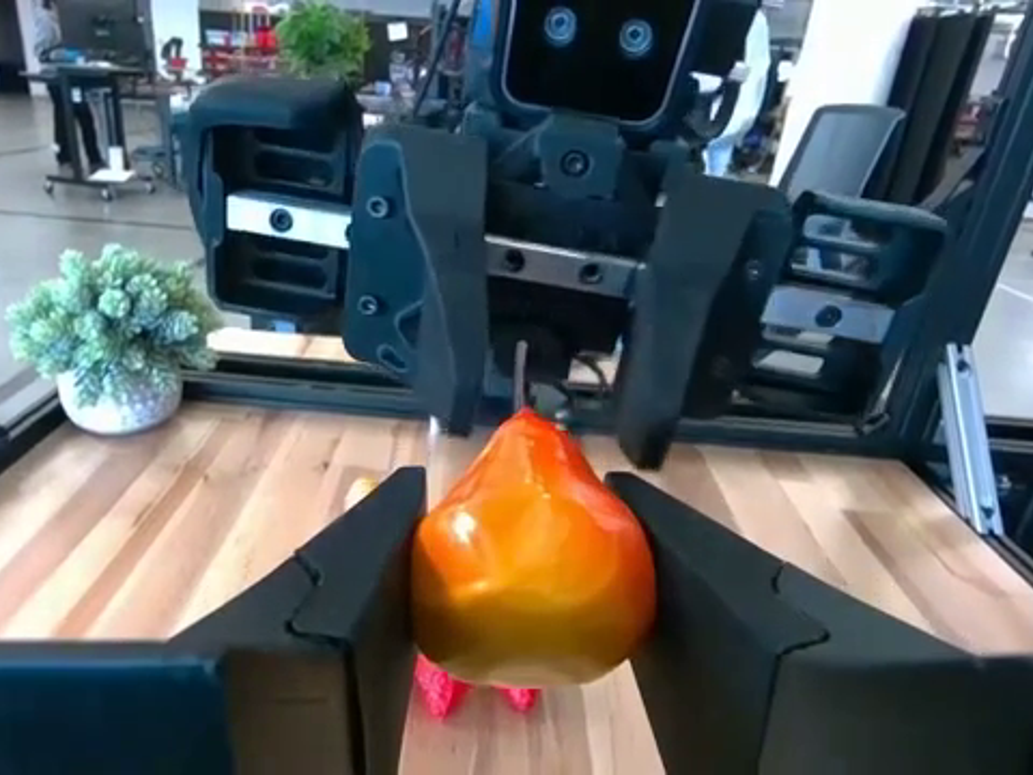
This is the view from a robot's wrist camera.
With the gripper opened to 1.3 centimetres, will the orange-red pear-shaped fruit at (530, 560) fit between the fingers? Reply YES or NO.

NO

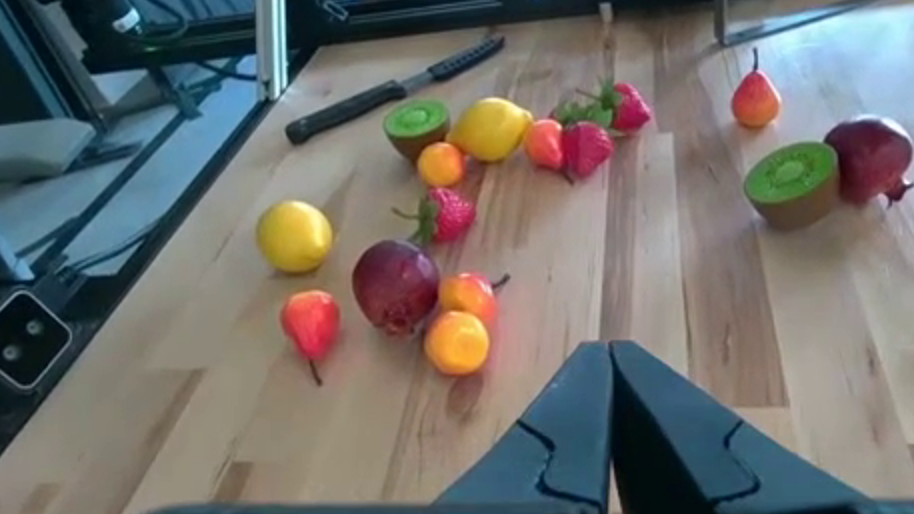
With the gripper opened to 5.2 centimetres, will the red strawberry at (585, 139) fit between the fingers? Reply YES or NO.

YES

